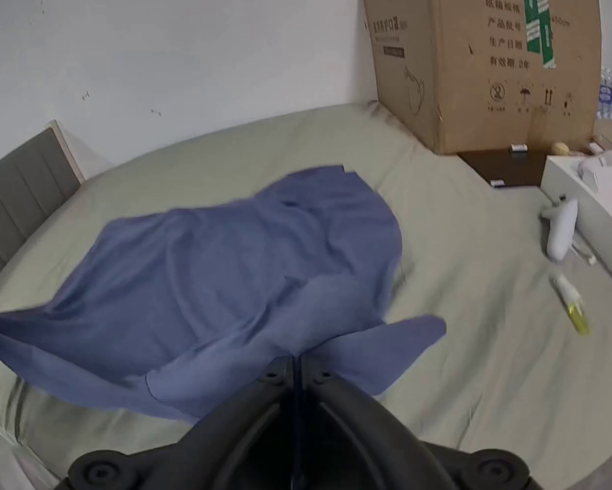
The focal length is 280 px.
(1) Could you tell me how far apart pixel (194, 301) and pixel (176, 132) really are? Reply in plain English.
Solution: Close to 40.9 inches.
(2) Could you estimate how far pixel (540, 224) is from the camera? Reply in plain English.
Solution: 13.3 inches.
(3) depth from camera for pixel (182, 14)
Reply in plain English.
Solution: Approximately 29.9 inches.
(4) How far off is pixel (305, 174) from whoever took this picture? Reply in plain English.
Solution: The camera is 20.2 inches from pixel (305, 174).
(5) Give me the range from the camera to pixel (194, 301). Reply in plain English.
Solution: It's 13.1 inches away.
